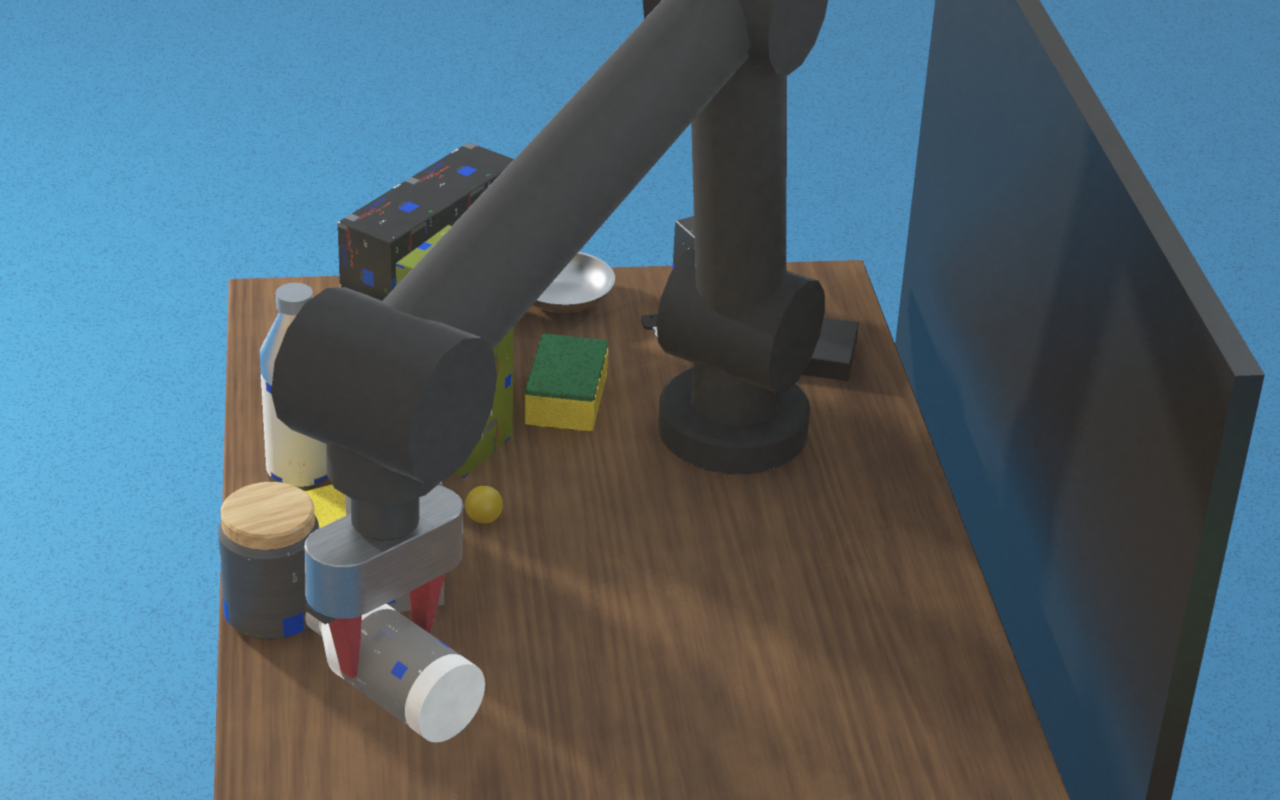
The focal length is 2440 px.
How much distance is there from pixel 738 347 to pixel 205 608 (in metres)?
1.238

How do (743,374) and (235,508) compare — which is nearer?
(235,508)

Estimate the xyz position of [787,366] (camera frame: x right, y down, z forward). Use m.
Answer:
(0.127, -0.029, 2.100)

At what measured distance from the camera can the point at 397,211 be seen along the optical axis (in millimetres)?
2162

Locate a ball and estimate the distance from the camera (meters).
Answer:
(483, 504), 2.044 meters

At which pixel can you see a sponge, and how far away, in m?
(566, 382), 2.177 m

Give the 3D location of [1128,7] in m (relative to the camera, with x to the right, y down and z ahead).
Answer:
(0.941, -0.756, 4.697)

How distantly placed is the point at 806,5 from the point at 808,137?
7.630 ft

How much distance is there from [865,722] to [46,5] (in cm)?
309.1

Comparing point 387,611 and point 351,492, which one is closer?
point 351,492

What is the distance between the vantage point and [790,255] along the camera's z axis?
3.871 m

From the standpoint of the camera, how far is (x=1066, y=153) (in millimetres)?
1918

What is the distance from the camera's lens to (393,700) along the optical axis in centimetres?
170.2

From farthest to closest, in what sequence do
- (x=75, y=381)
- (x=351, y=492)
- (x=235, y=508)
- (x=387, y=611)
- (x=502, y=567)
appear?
(x=75, y=381)
(x=502, y=567)
(x=235, y=508)
(x=387, y=611)
(x=351, y=492)

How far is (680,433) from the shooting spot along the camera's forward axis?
213.4 cm

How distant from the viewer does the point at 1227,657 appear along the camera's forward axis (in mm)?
3088

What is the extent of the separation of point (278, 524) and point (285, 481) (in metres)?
0.196

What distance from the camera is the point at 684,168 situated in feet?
13.434

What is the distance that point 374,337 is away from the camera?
62.56 inches
